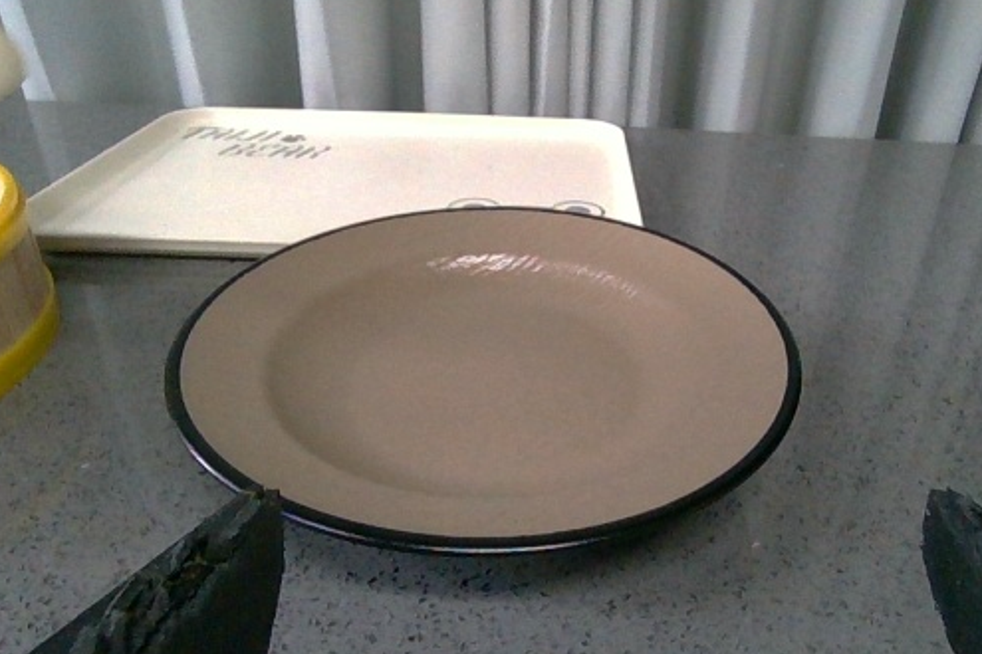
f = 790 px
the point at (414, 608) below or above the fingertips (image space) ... below
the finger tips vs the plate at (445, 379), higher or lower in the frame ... lower
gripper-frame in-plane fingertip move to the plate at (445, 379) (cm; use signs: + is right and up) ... -4.0, -10.9
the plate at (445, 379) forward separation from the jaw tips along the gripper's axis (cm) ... 19.6
